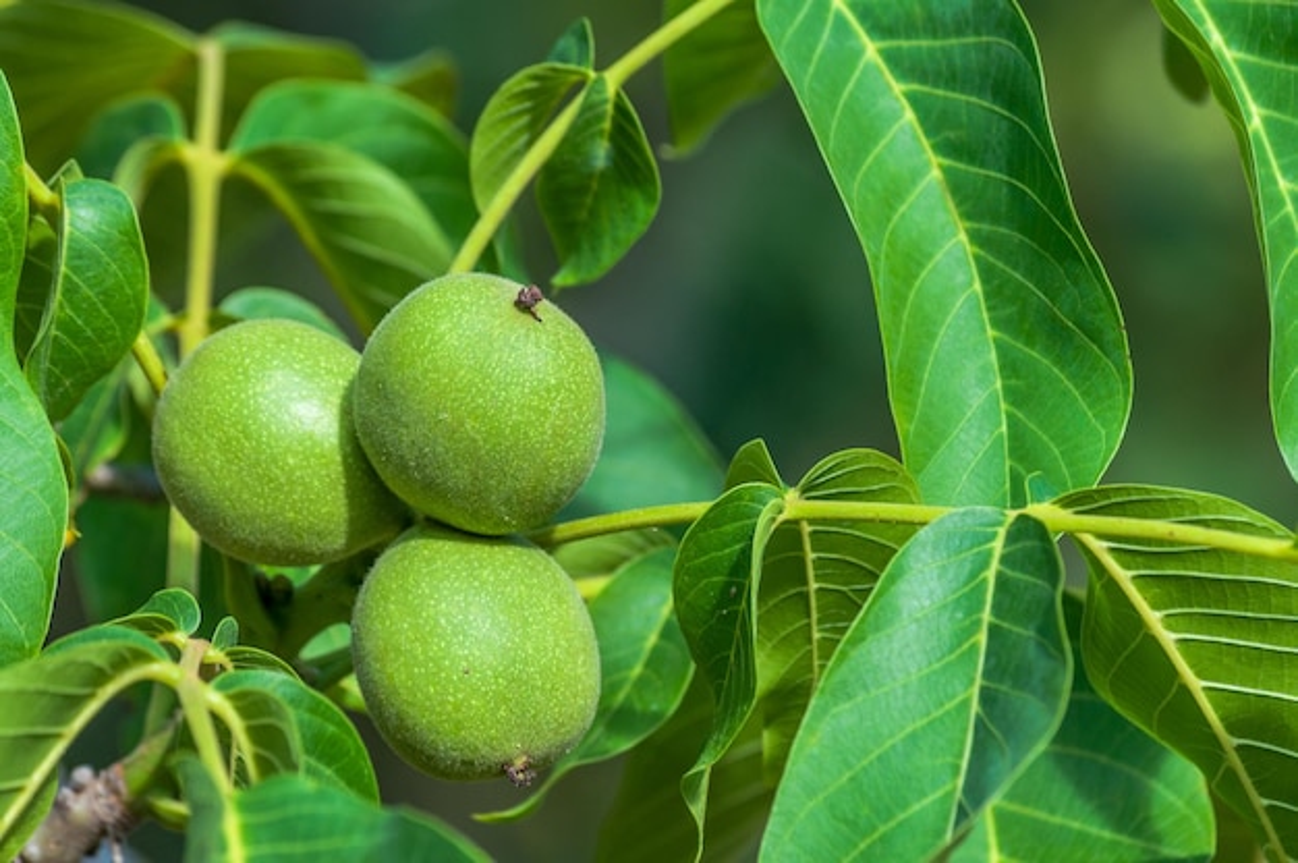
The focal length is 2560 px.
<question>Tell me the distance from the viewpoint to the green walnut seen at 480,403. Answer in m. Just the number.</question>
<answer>0.44</answer>
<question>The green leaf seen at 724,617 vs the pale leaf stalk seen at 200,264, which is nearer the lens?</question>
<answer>green leaf</answer>
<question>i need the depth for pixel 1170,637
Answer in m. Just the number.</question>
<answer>0.42</answer>
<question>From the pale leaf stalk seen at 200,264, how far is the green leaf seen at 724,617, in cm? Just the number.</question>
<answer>18</answer>
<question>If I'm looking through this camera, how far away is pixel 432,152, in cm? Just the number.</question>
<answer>63</answer>
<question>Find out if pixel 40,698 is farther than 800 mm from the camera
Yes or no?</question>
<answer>No</answer>
